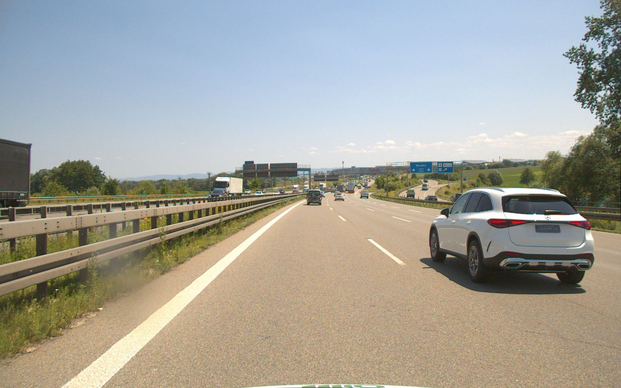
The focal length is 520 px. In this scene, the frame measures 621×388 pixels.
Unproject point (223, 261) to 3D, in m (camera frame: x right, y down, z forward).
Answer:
(-2.04, 1.50, 11.63)

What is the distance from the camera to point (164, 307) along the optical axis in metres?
6.97

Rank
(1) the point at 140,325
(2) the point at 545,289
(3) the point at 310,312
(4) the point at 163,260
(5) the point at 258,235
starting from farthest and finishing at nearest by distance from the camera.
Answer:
(5) the point at 258,235
(4) the point at 163,260
(2) the point at 545,289
(3) the point at 310,312
(1) the point at 140,325

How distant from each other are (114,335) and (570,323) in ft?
17.4

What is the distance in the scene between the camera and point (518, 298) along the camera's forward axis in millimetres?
7885

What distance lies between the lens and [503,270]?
8.14 meters

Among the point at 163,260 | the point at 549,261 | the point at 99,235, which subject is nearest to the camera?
the point at 549,261

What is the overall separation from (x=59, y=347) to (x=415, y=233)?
16864 mm

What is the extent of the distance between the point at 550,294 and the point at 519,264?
49.8 inches

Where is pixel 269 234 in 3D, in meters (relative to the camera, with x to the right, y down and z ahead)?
(-1.70, 1.53, 19.17)

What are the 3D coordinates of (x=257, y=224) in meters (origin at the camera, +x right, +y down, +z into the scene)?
(-2.83, 1.57, 25.58)

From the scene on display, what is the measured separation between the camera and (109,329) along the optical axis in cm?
584

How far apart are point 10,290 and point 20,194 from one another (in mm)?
26541

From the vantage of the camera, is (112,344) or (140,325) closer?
(112,344)

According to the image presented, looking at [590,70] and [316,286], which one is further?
[590,70]

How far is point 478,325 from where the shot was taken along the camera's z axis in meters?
6.18

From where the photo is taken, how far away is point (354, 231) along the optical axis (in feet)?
71.0

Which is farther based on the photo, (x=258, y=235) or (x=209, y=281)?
(x=258, y=235)

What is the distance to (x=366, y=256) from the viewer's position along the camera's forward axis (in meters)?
12.9

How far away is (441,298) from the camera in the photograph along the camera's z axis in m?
7.81

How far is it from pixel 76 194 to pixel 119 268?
6600 cm

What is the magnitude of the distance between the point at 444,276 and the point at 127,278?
5.68m

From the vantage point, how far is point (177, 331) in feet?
19.0
